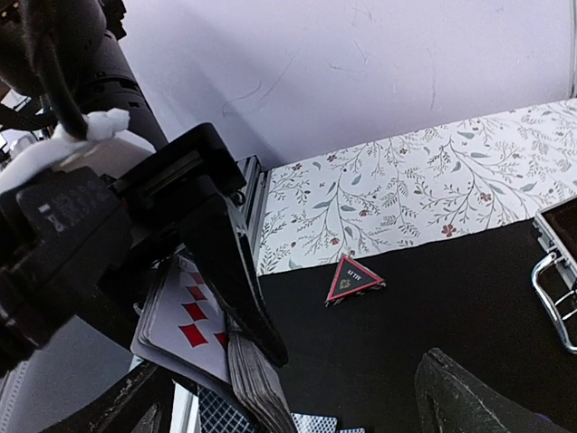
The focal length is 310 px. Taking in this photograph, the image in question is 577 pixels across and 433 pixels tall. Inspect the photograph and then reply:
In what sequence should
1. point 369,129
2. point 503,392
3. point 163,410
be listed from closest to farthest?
point 163,410 < point 503,392 < point 369,129

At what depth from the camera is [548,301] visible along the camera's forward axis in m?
0.210

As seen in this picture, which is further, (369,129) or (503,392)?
(369,129)

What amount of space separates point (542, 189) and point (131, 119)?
43.7 cm

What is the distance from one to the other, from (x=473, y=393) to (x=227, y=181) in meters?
0.114

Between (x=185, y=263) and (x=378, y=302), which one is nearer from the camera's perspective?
(x=185, y=263)

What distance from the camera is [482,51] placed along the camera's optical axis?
16.97 inches

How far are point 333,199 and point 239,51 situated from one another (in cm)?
31.0

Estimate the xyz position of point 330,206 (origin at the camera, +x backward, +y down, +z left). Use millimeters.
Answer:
(-435, -15, -59)

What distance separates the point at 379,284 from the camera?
0.311 meters

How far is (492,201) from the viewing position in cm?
32.8

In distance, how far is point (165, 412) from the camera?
86mm

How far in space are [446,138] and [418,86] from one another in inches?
4.88

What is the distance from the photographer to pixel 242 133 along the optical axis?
0.602 meters

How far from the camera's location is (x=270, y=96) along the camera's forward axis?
544mm

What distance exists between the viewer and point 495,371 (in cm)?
20.1

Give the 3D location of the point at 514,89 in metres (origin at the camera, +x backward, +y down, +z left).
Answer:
(-0.465, -0.254, -0.452)

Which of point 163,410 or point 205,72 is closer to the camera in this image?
point 163,410

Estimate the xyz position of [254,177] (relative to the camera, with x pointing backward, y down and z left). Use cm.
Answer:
(-57.5, -7.4, 6.5)

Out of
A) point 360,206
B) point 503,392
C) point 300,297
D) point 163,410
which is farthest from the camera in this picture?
point 360,206

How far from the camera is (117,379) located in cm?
33.8

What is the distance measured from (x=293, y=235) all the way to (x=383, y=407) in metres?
0.253

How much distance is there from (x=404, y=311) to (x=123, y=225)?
0.280 metres
